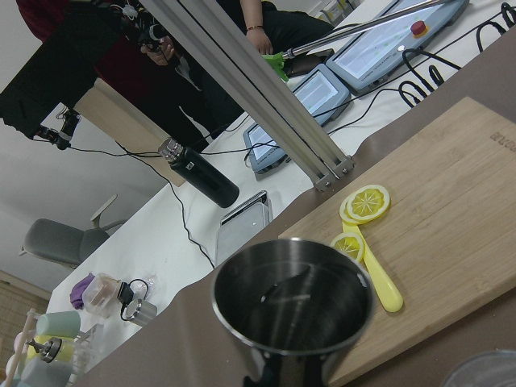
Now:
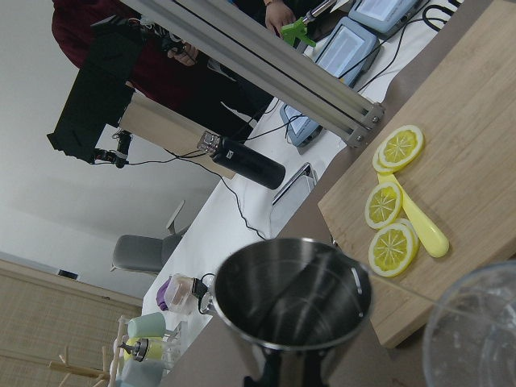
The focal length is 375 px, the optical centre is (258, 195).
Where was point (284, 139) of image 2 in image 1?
[242, 161]
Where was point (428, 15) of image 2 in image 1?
[403, 89]
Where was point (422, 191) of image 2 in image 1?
[383, 248]
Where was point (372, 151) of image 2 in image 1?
[339, 200]
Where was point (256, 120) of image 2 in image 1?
[216, 135]
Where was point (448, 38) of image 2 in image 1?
[421, 116]
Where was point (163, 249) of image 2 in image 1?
[82, 242]
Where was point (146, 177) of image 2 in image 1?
[78, 162]
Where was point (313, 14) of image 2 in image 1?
[293, 52]
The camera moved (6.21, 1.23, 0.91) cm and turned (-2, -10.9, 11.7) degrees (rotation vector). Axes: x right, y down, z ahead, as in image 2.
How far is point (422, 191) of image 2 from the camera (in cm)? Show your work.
Match in image 1: (383, 248)
Lens distortion: small
Without the rotation = (383, 248) rotated by (2, 10.9, -11.7) degrees = (476, 203)
Shift in x = 476 - 422 = 54 px
Pixels from centre = 476 - 258 = 218 px
Depth = (focal length × move right - pixels from centre × move ahead) / shift = (375 × 6.21 - 218 × 0.91) / 54 = (2328.75 - 198.38) / 54 = 2130.37 / 54 = 39.5 cm
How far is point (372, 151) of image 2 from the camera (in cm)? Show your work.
Match in image 1: (339, 200)
Lens distortion: small
Without the rotation = (339, 200) rotated by (2, 10.9, -11.7) degrees = (415, 162)
Shift in x = 415 - 372 = 43 px
Pixels from centre = 415 - 258 = 157 px
Depth = (focal length × move right - pixels from centre × move ahead) / shift = (375 × 6.21 - 157 × 0.91) / 43 = (2328.75 - 142.87) / 43 = 2185.88 / 43 = 50.8 cm
